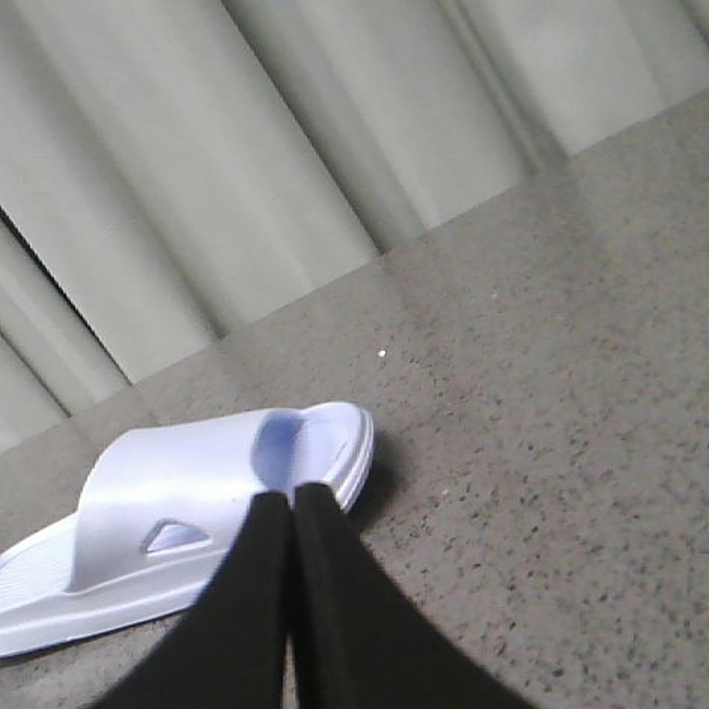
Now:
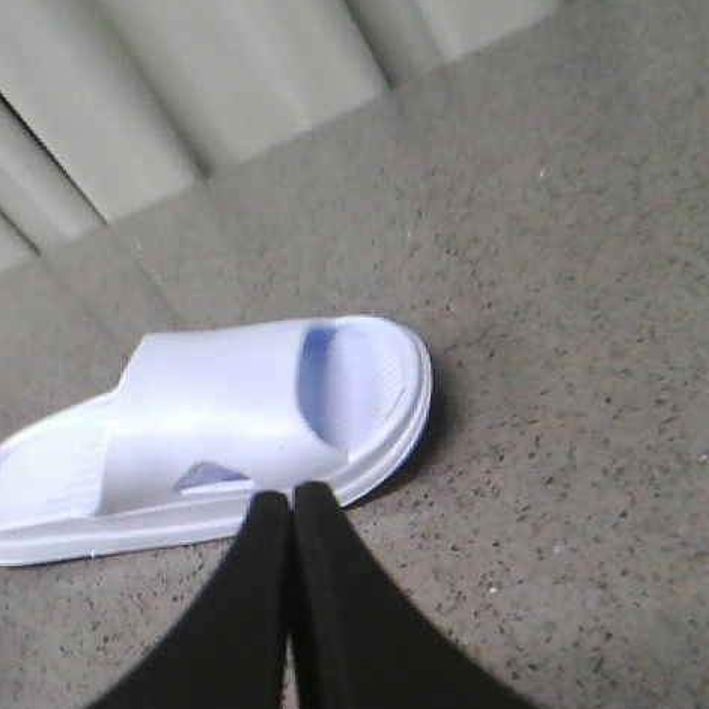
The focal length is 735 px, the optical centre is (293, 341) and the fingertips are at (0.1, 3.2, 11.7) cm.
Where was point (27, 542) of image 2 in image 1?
[9, 630]
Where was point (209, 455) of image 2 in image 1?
[172, 512]
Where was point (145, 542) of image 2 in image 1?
[115, 621]
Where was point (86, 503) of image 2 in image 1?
[63, 584]
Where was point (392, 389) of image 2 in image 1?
[338, 448]
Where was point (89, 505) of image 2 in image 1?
[65, 582]
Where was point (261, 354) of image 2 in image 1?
[224, 434]
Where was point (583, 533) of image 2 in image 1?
[499, 550]
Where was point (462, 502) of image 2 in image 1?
[399, 544]
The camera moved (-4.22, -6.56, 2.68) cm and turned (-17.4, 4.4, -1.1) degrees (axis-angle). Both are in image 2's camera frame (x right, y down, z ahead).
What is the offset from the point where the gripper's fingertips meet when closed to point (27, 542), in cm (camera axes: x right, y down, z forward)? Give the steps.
Same point in image 1: (9, 630)
Lens distortion: small
Without the rotation = (9, 630) rotated by (17.4, -4.4, 1.1) degrees = (-40, 393)
Parallax in y = 393 - 542 = -149 px
Pixels from centre = 393 - 341 = 52 px
Depth = (focal length * move down - pixels from centre * move ahead) / parallax = (735 * (-6.56) - 52 * 2.68) / (-149) = (-4821.6 - 139.36) / (-149) = -4960.96 / (-149) = 33.3 cm
Right of the camera ≈ -11.9 cm
Down from the camera ≈ 9.0 cm
Offset = (right, down, depth) - fingertips = (-11.9, 9.0, 33.3) - (0.1, 3.2, 11.7) = (-12.0, 5.8, 21.6) cm
Between the fingers? no
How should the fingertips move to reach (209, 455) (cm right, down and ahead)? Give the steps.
Same point in image 1: (172, 512)
Lens distortion: small
Without the rotation = (172, 512) rotated by (17.4, -4.4, 1.1) degrees = (115, 284)
Parallax in y = 284 - 455 = -171 px
Pixels from centre = 284 - 341 = -57 px
Depth = (focal length * move down - pixels from centre * move ahead) / parallax = (735 * (-6.56) - (-57) * 2.68) / (-171) = (-4821.6 - (-152.76)) / (-171) = -4668.84 / (-171) = 27.3 cm
Right of the camera = (x - centre x) * depth / focal length = (209 - 293) * 27.3 / 735 = -3.1 cm
Down from the camera = (y - centre y) * depth / focal length = (455 - 341) * 27.3 / 735 = 4.2 cm
Offset = (right, down, depth) - fingertips = (-3.1, 4.2, 27.3) - (0.1, 3.2, 11.7) = (-3.2, 1.0, 15.6) cm
Between the fingers? no
